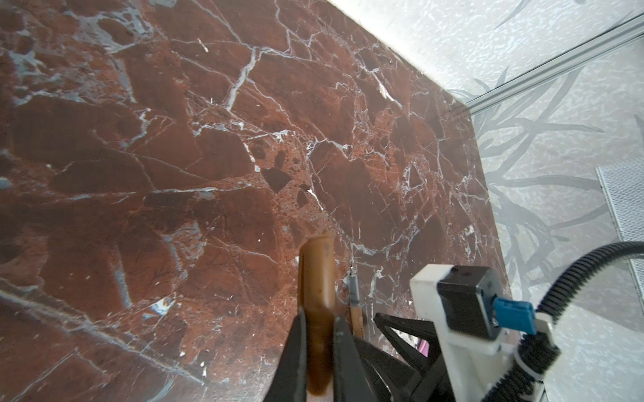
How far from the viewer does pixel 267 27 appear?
0.254m

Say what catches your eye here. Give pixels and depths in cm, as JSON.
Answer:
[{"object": "brown pen cap", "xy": [317, 271], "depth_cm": 9.0}]

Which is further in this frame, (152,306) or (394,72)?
(394,72)

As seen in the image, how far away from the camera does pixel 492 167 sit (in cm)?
67.9

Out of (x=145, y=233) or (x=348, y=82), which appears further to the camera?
(x=348, y=82)

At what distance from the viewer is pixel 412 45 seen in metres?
0.480

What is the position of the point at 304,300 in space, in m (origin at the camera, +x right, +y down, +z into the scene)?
(-0.007, 0.037, 0.090)

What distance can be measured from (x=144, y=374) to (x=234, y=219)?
0.345 ft

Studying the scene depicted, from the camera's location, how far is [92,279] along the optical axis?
0.133m

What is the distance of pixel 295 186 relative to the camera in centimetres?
23.4

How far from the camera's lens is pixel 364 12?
1.312ft

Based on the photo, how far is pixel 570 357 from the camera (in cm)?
54.3

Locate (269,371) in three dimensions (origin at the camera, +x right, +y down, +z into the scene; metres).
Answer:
(-0.042, 0.130, 0.183)

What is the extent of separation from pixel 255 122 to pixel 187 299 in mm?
153

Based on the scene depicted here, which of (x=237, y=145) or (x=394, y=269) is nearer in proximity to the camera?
(x=237, y=145)

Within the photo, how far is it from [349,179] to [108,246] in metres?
0.228

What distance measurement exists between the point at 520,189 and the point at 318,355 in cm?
78.4

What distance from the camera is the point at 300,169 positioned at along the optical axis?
242 millimetres
